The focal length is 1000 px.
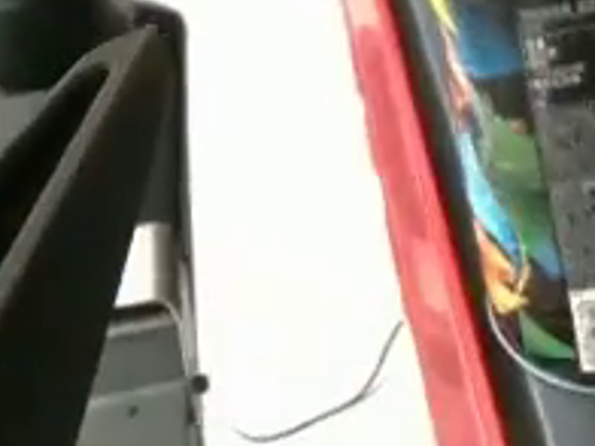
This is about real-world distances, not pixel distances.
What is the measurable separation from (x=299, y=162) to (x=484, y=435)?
1414 mm

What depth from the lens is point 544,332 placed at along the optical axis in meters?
0.24

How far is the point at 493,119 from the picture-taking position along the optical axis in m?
0.19

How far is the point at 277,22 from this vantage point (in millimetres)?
1918

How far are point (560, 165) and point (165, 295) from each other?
0.34 m

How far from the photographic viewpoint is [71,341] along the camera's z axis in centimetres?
10.3

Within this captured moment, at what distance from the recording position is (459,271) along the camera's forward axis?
0.961 feet

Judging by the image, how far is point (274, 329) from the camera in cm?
147.6

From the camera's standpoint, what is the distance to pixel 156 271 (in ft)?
1.71

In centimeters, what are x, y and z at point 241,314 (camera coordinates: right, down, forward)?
(-7.4, 12.9, 151.5)

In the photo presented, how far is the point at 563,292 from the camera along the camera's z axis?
221 millimetres

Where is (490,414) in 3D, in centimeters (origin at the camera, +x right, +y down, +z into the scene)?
(5.0, 4.9, 25.9)

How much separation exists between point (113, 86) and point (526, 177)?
0.350 ft

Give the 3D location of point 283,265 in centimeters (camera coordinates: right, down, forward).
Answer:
(-1.4, 6.1, 154.3)

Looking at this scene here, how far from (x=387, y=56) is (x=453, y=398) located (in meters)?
0.14

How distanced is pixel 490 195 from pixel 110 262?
4.63 inches

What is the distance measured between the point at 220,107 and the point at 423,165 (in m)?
1.52

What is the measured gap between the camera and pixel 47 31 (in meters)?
0.58
